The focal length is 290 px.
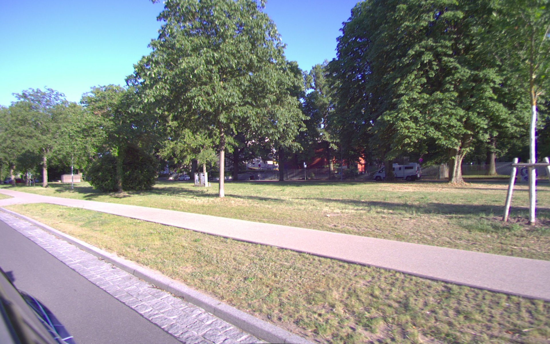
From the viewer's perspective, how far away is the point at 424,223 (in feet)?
20.8

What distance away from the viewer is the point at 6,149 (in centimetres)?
2870

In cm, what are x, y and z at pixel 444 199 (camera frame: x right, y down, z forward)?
(724, 115, 1189)

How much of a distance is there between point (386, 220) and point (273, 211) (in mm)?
3424

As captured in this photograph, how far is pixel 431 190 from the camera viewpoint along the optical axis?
652 inches

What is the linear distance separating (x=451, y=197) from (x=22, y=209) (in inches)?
781

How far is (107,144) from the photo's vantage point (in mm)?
16603

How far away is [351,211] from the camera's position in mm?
8847

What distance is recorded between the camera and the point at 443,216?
281 inches

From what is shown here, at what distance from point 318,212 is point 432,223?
2998 millimetres

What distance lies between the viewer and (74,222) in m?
9.07

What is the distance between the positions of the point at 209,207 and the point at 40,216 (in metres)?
6.14

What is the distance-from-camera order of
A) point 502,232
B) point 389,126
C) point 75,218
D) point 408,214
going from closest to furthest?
1. point 502,232
2. point 408,214
3. point 75,218
4. point 389,126

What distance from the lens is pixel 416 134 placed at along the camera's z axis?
16.0 m

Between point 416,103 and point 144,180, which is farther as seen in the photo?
point 144,180

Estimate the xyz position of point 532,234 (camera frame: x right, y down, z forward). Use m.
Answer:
(4.70, 1.11, 5.14)

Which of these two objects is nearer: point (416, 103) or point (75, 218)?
point (75, 218)

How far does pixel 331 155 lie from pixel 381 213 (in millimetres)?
46130

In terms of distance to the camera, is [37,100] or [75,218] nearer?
[75,218]

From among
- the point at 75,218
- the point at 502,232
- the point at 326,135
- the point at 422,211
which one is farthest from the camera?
the point at 326,135

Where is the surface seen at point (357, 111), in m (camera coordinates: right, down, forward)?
(8.03, -5.36, 26.51)

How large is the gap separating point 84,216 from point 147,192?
10825 mm

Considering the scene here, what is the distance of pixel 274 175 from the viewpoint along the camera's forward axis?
73115mm
